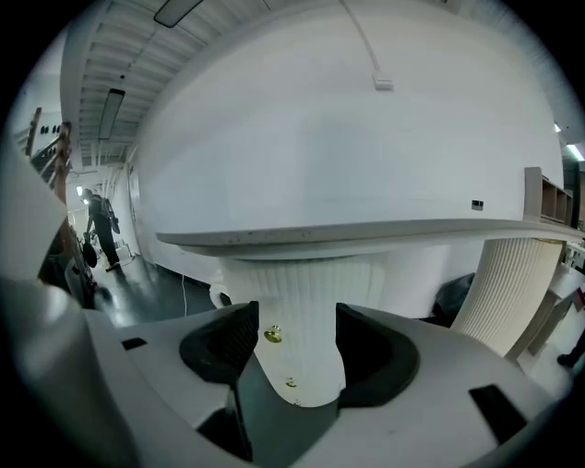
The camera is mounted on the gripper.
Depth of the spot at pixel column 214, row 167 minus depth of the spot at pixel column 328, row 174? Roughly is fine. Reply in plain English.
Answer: 0.23 metres farther.
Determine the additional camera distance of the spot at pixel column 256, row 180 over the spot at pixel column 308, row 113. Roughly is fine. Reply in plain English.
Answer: 0.19 metres.
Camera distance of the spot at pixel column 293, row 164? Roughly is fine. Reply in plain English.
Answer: 0.64 metres, roughly.
